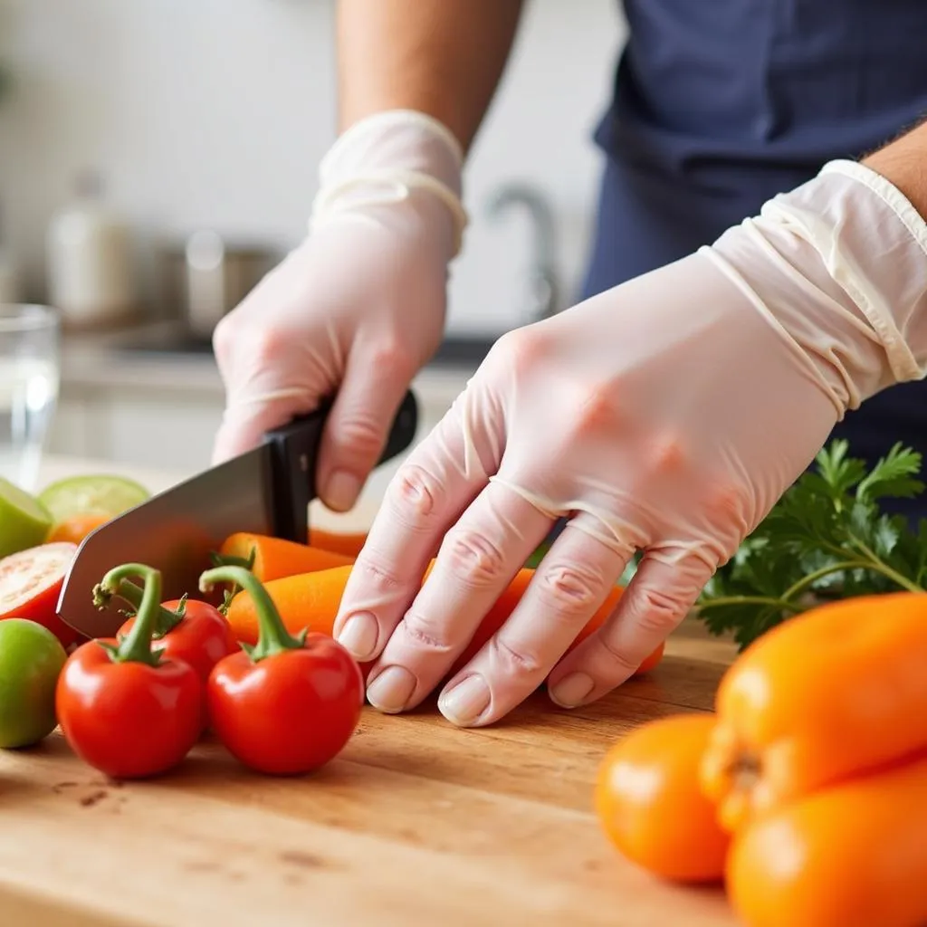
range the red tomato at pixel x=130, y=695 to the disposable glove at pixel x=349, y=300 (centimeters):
29
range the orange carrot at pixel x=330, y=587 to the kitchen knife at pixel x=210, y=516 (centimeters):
7
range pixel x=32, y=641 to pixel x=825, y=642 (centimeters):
28
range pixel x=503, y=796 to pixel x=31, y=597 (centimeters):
20
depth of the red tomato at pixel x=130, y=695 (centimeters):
67
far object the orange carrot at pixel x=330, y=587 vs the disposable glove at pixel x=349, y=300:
disposable glove
